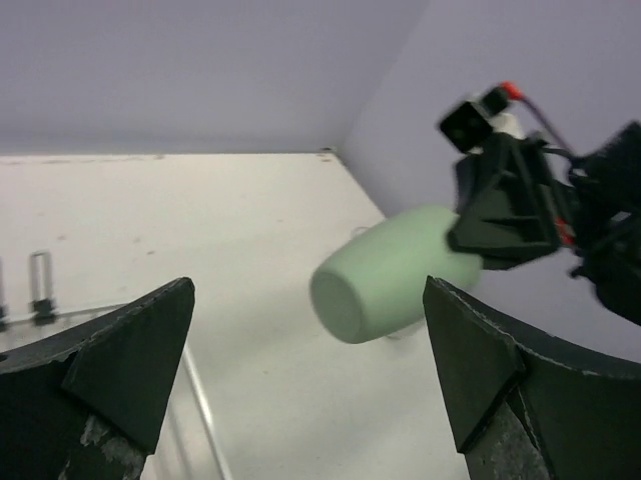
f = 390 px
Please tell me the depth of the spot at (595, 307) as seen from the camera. 68.2 centimetres
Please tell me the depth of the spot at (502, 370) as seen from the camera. 8.5 centimetres
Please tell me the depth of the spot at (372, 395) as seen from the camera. 57.1 centimetres
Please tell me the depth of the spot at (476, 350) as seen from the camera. 10.0 centimetres
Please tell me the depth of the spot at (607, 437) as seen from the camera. 5.6 centimetres
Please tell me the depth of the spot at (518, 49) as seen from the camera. 70.9 centimetres
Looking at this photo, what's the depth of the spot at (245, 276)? 60.5 centimetres
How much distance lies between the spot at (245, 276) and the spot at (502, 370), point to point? 54.5 centimetres
